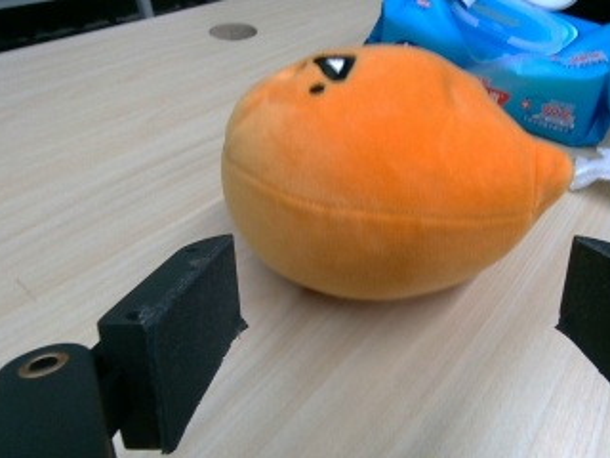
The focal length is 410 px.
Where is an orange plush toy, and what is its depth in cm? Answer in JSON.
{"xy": [389, 184], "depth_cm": 14.2}
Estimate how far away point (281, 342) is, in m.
0.188
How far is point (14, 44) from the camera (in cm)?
176.4
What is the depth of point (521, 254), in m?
0.239
